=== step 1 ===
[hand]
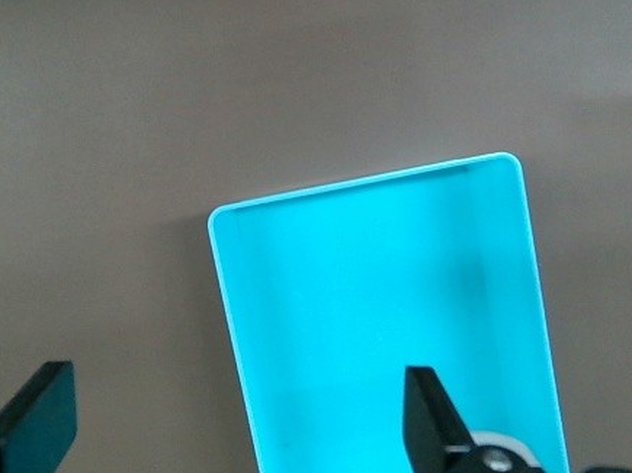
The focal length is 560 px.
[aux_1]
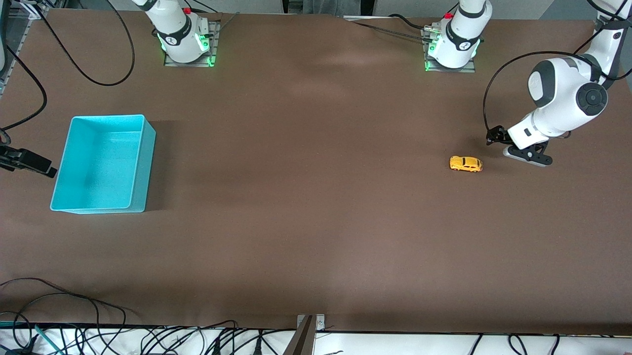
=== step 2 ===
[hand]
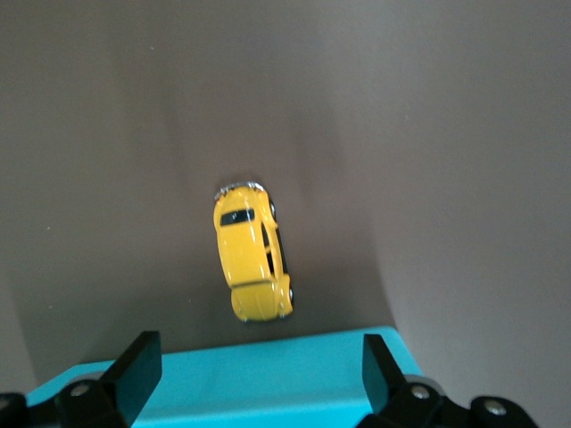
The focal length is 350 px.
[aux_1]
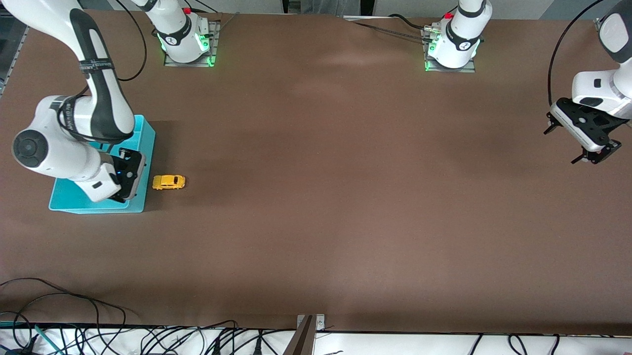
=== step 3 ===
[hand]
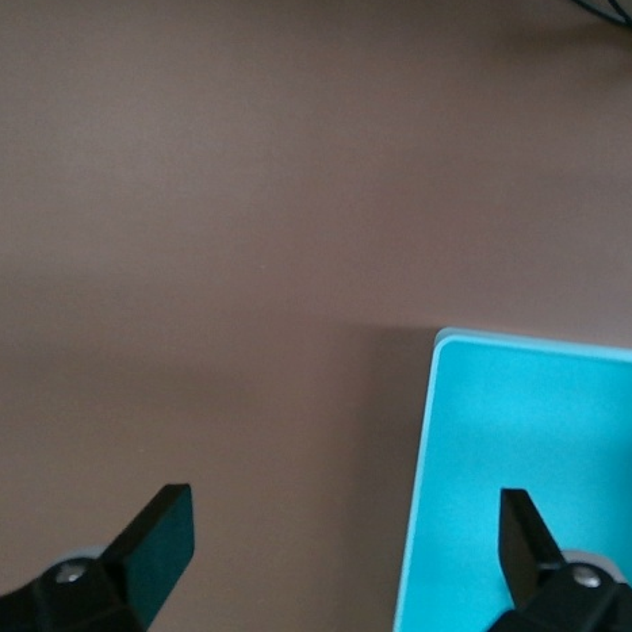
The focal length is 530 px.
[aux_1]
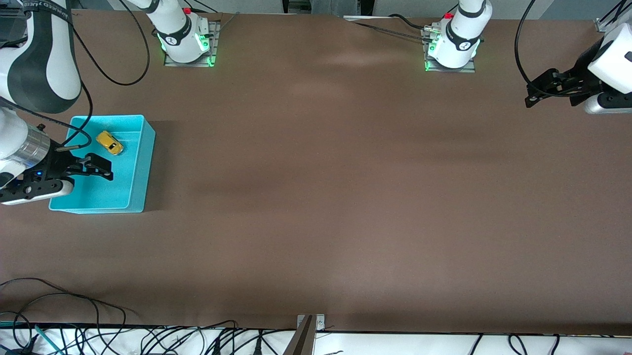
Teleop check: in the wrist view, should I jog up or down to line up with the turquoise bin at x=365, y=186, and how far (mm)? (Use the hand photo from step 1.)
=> Up: 6 mm.
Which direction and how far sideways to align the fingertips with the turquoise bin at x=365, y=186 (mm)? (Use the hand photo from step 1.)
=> Right: 92 mm.
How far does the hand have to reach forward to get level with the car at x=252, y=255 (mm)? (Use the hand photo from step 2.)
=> 86 mm.
